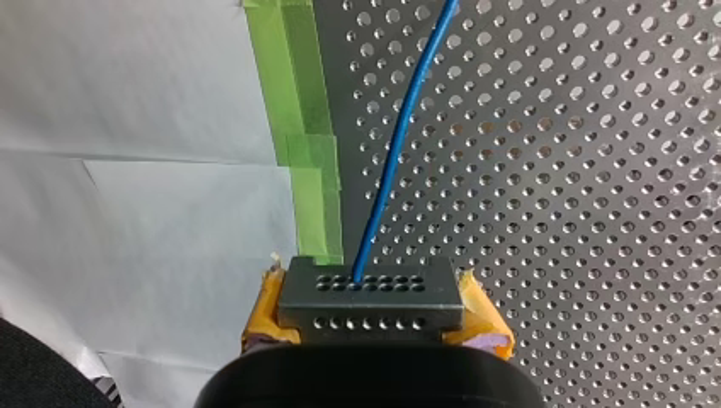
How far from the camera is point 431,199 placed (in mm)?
399

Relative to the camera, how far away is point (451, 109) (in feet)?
1.20

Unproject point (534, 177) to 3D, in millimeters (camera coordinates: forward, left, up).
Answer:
(375, -126, 30)

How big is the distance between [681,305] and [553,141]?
0.17 m

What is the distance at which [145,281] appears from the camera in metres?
0.52

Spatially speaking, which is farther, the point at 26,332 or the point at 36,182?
the point at 26,332

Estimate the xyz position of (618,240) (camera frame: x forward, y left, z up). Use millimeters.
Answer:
(383, -190, -17)

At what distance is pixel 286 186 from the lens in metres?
0.42

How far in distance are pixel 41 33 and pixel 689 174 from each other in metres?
0.50

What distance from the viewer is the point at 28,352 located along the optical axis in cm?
57.8

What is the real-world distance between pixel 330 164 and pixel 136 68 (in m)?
0.17

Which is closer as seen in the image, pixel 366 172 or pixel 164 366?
pixel 366 172

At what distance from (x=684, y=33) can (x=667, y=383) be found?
28.1 cm

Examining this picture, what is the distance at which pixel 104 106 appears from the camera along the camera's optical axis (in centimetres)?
43.2

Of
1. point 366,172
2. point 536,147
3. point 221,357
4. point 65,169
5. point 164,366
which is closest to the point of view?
point 536,147

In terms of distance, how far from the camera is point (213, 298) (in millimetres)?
507

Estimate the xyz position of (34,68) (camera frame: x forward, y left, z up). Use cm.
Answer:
(43.1, 27.5, 12.6)

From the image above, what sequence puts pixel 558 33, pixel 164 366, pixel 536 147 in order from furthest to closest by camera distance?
pixel 164 366, pixel 536 147, pixel 558 33

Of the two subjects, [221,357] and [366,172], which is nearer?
[366,172]

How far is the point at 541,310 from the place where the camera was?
42.2 cm

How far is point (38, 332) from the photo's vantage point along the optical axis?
1.943 feet

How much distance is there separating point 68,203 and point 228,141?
0.19m

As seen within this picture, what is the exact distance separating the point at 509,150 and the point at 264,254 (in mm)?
230
